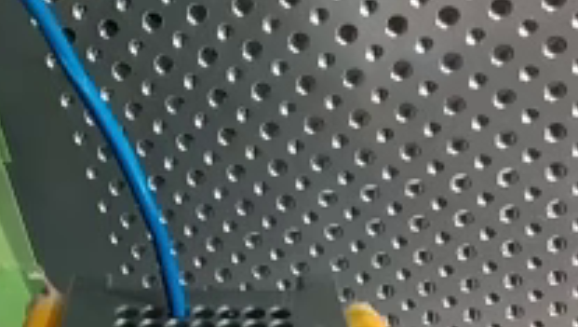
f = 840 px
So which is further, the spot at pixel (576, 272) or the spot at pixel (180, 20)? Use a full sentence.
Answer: Of the pair the spot at pixel (576, 272) and the spot at pixel (180, 20), the one farther out is the spot at pixel (576, 272).
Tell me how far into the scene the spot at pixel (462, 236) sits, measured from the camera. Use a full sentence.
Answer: The spot at pixel (462, 236) lies at roughly 41.1 cm from the camera.
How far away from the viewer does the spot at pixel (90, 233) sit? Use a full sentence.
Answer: The depth of the spot at pixel (90, 233) is 42.3 cm.
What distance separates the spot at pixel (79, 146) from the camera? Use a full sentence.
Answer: Looking through the camera, the spot at pixel (79, 146) is about 39.6 cm away.
